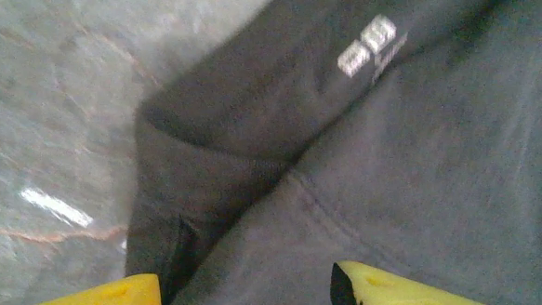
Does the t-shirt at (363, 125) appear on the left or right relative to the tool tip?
right

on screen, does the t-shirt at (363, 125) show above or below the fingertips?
above

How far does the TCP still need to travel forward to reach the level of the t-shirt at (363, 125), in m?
0.060

